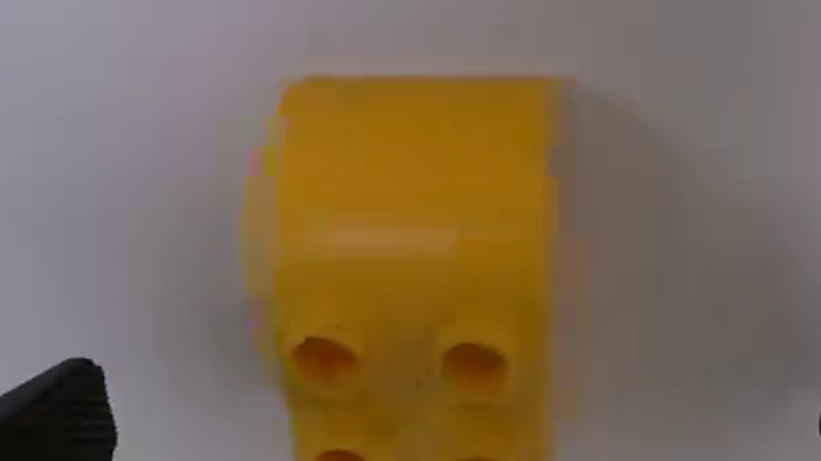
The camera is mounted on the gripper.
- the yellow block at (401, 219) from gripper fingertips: 34 mm.
